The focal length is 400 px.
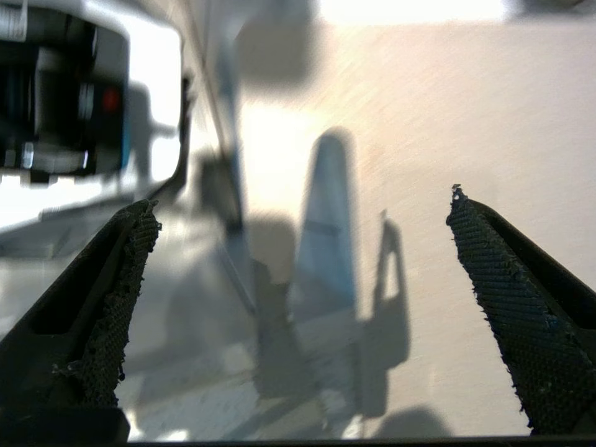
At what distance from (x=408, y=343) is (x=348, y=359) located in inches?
1.24

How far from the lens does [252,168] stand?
0.603 ft

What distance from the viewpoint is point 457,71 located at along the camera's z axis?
203 millimetres

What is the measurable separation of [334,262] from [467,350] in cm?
8.5

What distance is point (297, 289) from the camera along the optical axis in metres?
0.192

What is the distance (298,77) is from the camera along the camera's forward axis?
18.6 centimetres

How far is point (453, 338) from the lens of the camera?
0.209 meters

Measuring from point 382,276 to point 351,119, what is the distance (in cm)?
7.7

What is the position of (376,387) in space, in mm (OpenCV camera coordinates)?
(39, 82, 203)

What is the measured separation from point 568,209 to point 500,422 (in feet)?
0.387

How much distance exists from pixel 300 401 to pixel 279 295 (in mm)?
55

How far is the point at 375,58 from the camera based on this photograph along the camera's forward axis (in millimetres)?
193

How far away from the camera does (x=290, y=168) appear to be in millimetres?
187

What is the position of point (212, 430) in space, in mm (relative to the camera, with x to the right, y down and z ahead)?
(-43, 103, 195)

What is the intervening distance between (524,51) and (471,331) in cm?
14.5

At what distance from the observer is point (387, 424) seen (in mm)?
204

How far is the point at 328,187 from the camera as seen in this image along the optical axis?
0.192 meters

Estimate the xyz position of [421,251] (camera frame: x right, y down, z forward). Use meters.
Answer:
(0.060, 0.014, 0.203)
